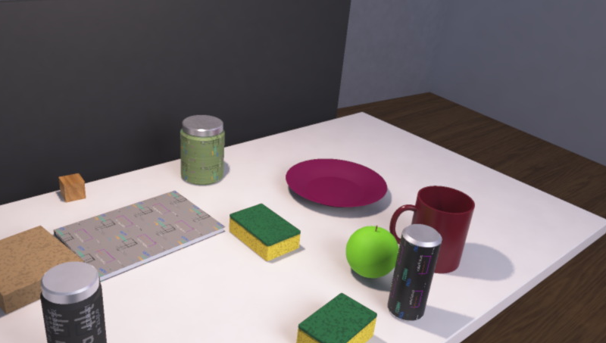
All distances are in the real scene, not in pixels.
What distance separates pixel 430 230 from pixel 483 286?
0.633 ft

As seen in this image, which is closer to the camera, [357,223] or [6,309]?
[6,309]

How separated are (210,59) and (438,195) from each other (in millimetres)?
614

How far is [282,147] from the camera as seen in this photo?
1282 mm

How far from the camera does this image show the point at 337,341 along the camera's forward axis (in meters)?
0.688

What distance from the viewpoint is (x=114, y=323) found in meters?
0.736

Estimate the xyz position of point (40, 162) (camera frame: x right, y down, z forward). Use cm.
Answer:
(-51.0, -1.8, 108.8)

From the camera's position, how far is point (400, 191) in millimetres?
1140

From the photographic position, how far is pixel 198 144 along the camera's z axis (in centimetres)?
104.4

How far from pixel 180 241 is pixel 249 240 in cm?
11.0

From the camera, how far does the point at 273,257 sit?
89.1 centimetres

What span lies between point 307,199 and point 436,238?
0.376 metres

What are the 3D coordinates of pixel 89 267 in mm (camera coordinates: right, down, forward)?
(-229, 104, 603)

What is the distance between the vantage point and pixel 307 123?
1.559 meters

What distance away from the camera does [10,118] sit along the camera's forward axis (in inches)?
40.05

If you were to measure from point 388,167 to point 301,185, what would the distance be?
0.230 meters

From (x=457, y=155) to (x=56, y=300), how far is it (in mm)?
994

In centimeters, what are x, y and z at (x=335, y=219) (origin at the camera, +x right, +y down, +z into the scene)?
(5.8, 8.8, 102.0)

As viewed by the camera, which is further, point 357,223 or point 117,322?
point 357,223

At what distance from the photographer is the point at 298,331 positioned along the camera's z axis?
28.00 inches
